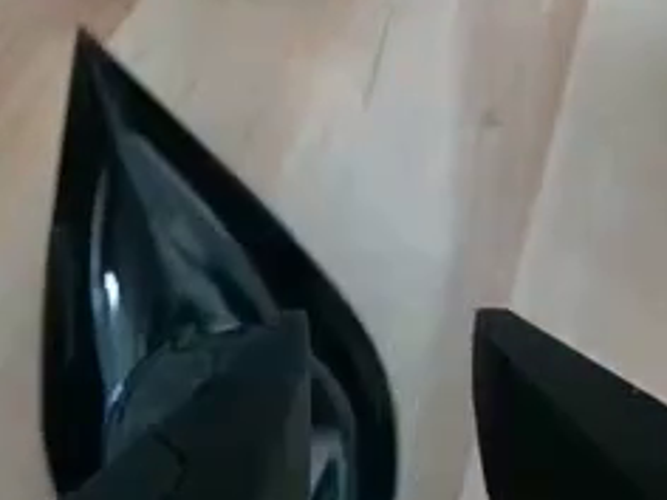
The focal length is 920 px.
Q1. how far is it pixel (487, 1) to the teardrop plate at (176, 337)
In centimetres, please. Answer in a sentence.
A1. Measured in 3D, the distance from pixel (487, 1) to the teardrop plate at (176, 337) is 10.1 cm.

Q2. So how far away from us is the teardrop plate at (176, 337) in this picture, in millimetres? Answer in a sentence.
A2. The depth of the teardrop plate at (176, 337) is 137 mm.

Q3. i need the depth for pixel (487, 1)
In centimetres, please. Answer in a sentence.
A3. The estimated depth of pixel (487, 1) from the camera is 19.1 cm.

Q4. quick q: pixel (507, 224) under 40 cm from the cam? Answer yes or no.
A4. yes

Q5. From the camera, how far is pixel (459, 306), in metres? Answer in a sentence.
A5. In this image, the depth of pixel (459, 306) is roughly 0.154 m.

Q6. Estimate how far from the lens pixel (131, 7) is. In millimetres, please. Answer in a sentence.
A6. In this image, the depth of pixel (131, 7) is roughly 189 mm.

